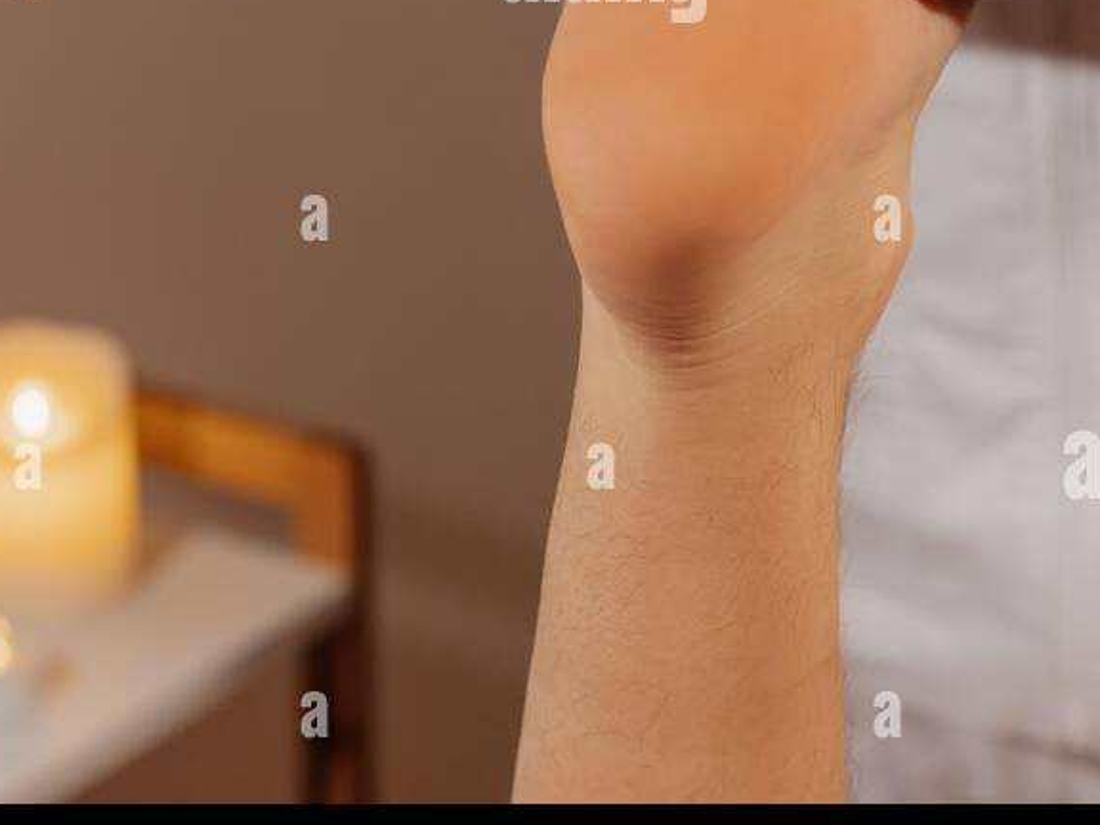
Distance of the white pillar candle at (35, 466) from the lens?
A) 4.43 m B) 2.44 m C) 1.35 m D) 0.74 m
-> C
